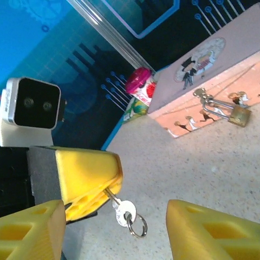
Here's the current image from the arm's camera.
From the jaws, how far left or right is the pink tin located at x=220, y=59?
right by 7.2 in
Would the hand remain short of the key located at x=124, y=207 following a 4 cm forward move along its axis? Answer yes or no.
no
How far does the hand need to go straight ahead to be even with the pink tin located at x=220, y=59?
12.3 in
